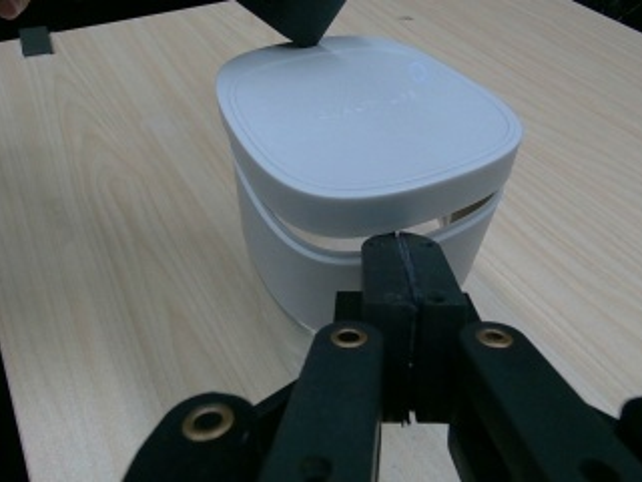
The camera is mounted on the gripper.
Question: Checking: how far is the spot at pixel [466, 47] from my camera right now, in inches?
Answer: 15.6

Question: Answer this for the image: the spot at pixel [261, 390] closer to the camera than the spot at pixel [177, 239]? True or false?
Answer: true

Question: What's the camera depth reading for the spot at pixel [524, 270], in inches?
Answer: 9.1

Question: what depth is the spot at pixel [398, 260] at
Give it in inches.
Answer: 3.5

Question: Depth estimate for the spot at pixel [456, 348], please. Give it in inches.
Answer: 2.8

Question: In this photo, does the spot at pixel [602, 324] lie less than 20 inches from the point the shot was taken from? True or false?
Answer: true

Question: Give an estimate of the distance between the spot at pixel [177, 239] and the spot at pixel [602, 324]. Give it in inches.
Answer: 8.9

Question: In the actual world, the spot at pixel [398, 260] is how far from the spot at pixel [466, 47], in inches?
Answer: 14.9

